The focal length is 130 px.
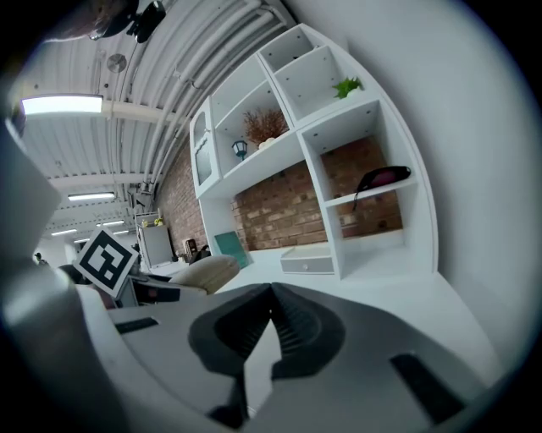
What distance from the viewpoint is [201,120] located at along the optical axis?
679 millimetres

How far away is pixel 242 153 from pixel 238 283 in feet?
2.103

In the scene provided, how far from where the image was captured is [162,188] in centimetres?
234.7

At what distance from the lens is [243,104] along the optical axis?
48.8 cm

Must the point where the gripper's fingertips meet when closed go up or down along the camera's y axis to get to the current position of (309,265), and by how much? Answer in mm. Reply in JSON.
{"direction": "down", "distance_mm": 132}

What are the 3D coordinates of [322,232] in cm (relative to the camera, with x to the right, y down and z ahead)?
(27.1, 8.6, 65.9)

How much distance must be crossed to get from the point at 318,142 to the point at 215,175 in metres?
0.491

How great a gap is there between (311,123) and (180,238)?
2.325 metres

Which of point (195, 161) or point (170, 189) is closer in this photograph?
point (195, 161)

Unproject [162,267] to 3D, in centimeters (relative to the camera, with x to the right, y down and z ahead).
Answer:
(-164.7, 76.2, 149.9)

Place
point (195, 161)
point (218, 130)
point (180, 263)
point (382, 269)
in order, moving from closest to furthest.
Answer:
point (382, 269)
point (218, 130)
point (195, 161)
point (180, 263)

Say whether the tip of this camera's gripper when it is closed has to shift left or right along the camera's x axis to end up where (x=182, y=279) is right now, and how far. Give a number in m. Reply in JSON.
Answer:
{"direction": "left", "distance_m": 0.140}

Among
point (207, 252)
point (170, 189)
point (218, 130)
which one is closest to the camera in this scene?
point (218, 130)

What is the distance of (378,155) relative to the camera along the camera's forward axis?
460mm

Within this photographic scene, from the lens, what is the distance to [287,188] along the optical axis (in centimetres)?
74.4

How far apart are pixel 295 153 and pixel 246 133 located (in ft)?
0.904

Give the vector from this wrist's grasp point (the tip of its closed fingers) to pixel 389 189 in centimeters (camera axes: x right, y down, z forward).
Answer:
(29.4, -12.1, 13.5)

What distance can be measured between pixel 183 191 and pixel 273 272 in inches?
68.81

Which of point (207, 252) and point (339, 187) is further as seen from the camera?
point (207, 252)

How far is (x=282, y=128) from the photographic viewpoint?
522mm

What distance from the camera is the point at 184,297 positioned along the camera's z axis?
149mm

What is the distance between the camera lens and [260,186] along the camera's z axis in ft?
2.796

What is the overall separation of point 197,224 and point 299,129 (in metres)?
1.517

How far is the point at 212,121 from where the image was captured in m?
0.601

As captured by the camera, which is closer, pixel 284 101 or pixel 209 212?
pixel 284 101

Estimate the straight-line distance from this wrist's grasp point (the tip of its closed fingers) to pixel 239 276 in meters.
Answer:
0.609

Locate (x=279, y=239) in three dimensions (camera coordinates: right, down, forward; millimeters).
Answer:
(52, 146, 810)
